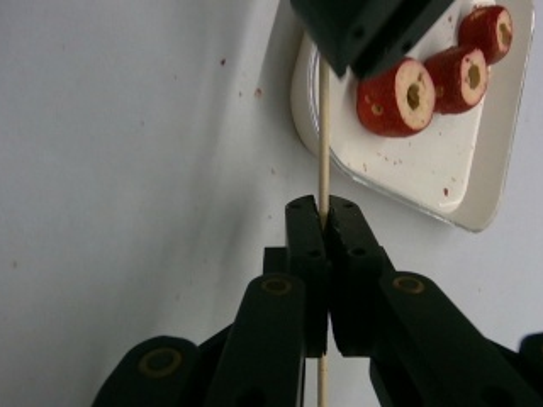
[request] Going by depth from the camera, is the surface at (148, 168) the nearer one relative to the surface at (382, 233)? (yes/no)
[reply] yes
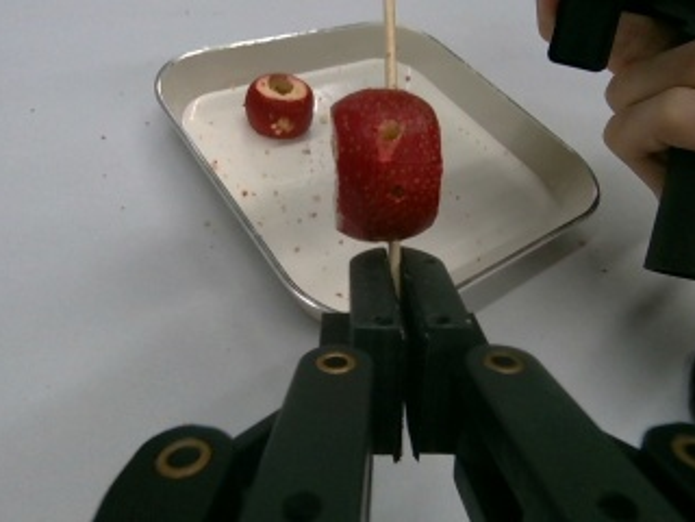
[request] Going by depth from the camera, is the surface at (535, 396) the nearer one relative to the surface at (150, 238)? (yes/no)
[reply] yes
